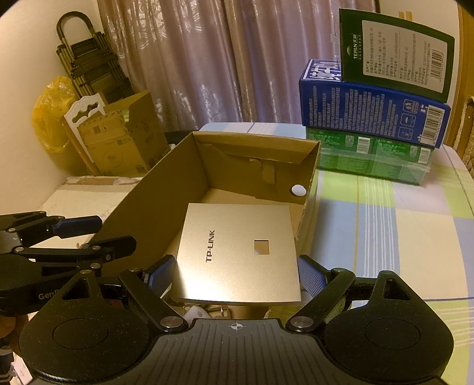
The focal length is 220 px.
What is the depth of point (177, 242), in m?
0.356
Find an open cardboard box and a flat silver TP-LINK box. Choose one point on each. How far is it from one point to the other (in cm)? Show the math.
Open cardboard box: at (148, 207), depth ≈ 29.8 cm
Flat silver TP-LINK box: at (237, 252), depth ≈ 14.1 cm
Difference in the image plane ≈ 12.9 cm
Depth difference = 29.8 - 14.1 = 15.7 cm
Distance = √(difference in the image plane² + depth difference²) = √(12.9² + 15.7²) = 20.3 cm
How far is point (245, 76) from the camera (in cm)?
118.3
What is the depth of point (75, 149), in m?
1.082
